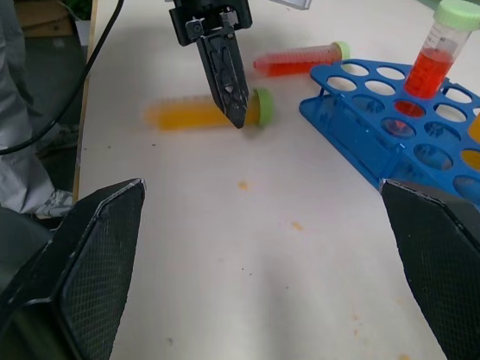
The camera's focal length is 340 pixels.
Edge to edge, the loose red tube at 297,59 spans 2.7 centimetres.
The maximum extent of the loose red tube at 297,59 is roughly 11.1 centimetres.
